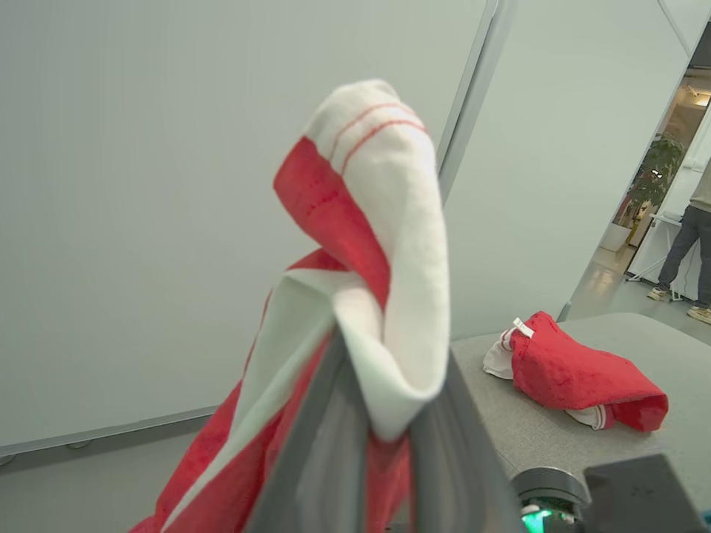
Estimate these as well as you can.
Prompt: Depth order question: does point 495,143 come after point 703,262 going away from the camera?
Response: no

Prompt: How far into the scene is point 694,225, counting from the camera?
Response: 271 cm

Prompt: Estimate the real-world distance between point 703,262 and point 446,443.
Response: 386 cm

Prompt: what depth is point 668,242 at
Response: 313 cm

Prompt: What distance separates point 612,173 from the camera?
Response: 115 cm

